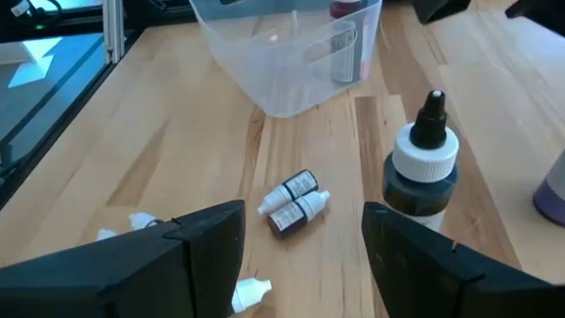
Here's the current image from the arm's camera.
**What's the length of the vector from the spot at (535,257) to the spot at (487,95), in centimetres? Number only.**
16.4

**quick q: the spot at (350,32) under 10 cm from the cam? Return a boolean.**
false

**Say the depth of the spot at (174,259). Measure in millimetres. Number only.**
60

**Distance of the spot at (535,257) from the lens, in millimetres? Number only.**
203

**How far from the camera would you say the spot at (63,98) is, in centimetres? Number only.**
213.4

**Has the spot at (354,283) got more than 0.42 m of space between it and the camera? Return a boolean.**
false

